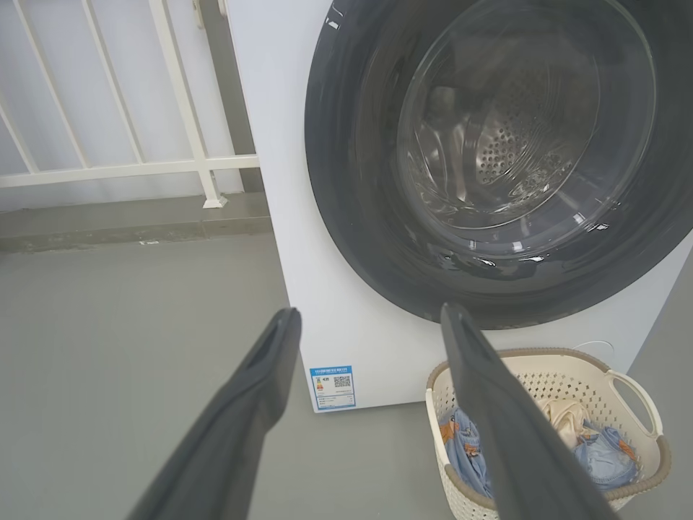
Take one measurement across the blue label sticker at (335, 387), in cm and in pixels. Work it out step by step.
Real span ≈ 6.0 cm
Edge pixels: (314, 389), (353, 386)
Span in pixels = √((353 - 314)² + (389 - 386)²) = 39 px
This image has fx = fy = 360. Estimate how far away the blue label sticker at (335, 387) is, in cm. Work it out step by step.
Distance = focal length × real span / span in pixels = 360 × 6.0 / 39 = 55.4 cm
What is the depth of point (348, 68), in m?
0.310
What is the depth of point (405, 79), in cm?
34.8
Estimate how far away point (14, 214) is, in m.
1.098
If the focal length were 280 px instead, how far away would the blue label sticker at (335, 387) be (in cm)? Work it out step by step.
Distance = focal length × real span / span in pixels = 280 × 6.0 / 39 = 43.1 cm
